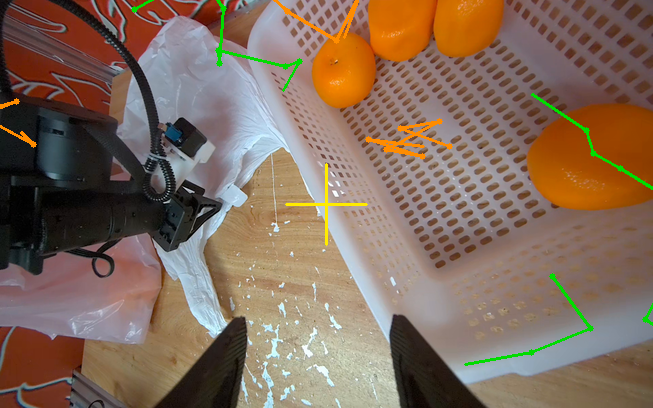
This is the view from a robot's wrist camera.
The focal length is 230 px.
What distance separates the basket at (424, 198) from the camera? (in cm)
25.2 centimeters
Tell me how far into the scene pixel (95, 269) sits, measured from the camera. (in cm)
36.3 centimeters
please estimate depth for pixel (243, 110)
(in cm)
36.7 centimeters
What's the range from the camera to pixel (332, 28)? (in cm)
27.8 centimeters
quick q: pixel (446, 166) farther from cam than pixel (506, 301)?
Yes
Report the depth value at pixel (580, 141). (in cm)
16.6 centimeters
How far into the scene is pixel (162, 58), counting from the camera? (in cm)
40.9 centimeters
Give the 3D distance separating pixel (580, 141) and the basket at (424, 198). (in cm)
12.0 centimeters
